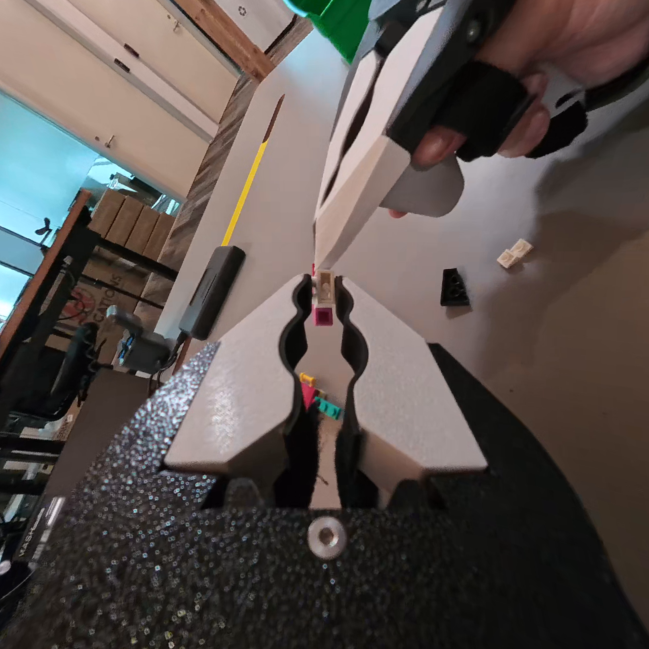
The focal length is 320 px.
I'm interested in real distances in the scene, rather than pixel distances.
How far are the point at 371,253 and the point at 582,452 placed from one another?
18.2 cm

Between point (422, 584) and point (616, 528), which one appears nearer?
point (422, 584)

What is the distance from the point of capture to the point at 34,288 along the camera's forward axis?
4.174 feet

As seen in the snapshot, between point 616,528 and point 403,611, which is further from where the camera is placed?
point 616,528

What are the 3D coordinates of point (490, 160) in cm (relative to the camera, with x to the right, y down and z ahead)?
(11.2, -11.2, 21.4)

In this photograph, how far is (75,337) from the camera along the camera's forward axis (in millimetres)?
2026

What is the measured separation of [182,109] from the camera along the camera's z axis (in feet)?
12.512

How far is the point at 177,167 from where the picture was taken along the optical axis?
386.2 cm

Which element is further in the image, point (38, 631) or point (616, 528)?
point (616, 528)

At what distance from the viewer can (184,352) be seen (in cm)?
44.9

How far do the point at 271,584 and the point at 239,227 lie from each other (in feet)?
1.597

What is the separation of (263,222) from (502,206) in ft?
1.009

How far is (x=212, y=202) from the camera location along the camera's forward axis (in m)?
0.628

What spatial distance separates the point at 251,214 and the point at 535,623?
49.0cm

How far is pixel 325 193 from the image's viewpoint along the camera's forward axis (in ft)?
0.487

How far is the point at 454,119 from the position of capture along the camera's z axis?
118mm

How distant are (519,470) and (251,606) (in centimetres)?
5.2

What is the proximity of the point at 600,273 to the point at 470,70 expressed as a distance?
10.8 cm

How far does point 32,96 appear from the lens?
2.934 meters

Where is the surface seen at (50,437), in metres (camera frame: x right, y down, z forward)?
(-2.317, 0.933, 2.765)

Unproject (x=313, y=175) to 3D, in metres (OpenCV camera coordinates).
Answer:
(-0.013, -0.181, 0.382)
